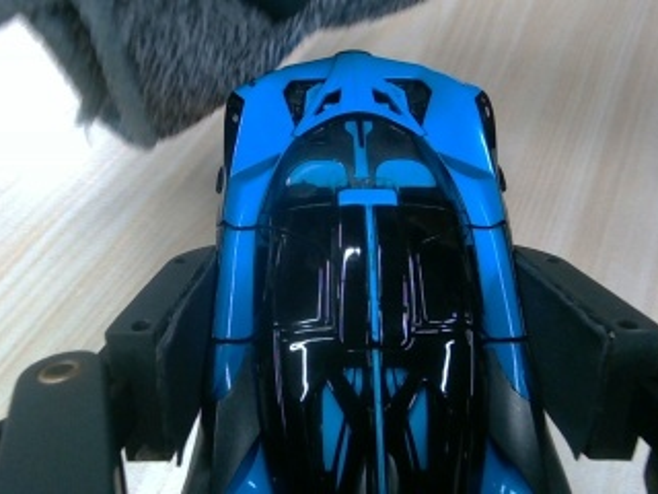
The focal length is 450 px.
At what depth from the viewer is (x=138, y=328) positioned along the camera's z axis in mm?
64

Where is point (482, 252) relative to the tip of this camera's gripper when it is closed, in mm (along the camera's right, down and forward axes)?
(22, -7, -29)

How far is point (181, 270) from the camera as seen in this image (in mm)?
82

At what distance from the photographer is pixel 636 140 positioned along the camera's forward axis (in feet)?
0.649

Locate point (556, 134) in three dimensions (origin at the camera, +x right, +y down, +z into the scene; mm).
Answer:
(100, -50, 198)

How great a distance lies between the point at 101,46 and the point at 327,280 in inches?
2.67

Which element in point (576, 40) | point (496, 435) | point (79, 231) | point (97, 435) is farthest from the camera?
point (576, 40)

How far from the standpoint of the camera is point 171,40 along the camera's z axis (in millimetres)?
102

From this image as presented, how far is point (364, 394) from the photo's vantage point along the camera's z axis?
0.223 ft

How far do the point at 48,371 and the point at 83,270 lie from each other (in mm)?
116

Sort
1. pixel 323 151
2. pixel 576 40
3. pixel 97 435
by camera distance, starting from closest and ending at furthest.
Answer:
pixel 97 435
pixel 323 151
pixel 576 40

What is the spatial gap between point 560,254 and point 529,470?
4.86 inches

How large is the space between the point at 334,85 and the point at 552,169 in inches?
5.07

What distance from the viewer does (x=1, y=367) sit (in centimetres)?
14.7

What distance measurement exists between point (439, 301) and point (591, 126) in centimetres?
17.2

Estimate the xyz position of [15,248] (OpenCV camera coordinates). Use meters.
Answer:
(-0.120, 0.000, 0.167)

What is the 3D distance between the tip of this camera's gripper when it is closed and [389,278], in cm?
4.0

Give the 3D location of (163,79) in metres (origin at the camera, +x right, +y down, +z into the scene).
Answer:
(-0.040, -0.040, 0.106)

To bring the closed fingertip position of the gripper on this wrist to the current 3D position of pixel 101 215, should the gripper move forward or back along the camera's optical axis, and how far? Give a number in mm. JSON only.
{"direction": "forward", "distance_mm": 61}

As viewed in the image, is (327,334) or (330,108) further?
(330,108)

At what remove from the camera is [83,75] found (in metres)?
0.094

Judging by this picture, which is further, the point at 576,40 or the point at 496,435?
the point at 576,40

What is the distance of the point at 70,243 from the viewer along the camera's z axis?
16.9 cm

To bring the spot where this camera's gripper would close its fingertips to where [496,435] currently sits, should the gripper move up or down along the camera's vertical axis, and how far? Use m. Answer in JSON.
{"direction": "down", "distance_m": 0.022}

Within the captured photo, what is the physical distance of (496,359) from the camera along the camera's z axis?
0.251 ft

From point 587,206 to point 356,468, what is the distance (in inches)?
6.34
